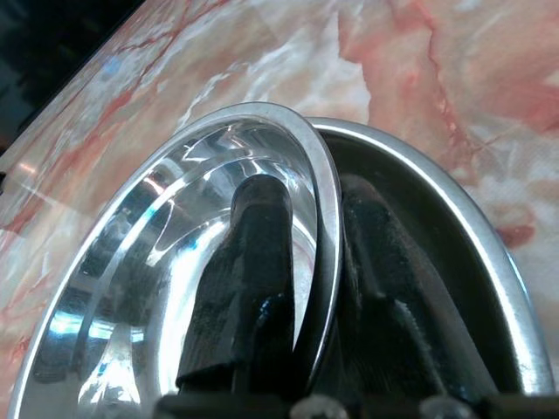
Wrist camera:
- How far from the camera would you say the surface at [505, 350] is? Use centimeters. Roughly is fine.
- 8 centimeters.
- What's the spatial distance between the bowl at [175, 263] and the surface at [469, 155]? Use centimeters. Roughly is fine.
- 13 centimeters.
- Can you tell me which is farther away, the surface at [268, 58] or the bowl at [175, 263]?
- The surface at [268, 58].
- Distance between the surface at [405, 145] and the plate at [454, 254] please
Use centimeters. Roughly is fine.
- 5 centimeters.
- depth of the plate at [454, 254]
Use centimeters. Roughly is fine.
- 9 centimeters.
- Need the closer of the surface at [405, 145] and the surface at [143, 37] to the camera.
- The surface at [405, 145].
